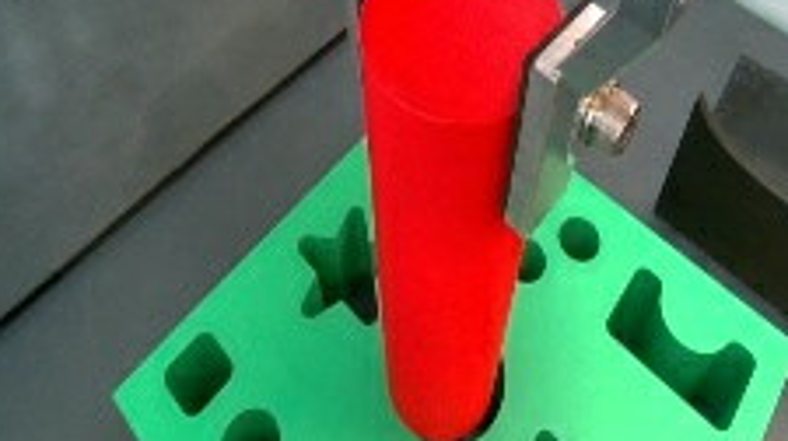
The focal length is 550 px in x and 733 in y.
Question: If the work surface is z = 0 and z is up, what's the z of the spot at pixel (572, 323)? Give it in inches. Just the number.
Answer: 1.9

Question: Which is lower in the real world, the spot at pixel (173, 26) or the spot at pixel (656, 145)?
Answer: spot at pixel (656, 145)

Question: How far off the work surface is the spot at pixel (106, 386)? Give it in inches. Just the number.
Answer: 0.0

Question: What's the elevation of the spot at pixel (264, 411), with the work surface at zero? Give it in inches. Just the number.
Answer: 1.8

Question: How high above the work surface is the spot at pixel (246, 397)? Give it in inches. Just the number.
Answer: 1.9

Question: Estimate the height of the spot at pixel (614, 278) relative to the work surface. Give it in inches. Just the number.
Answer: 1.9

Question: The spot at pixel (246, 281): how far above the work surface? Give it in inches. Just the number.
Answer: 1.9

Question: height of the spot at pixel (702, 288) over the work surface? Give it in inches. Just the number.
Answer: 1.9

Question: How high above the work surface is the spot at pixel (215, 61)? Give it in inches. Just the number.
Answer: 1.2

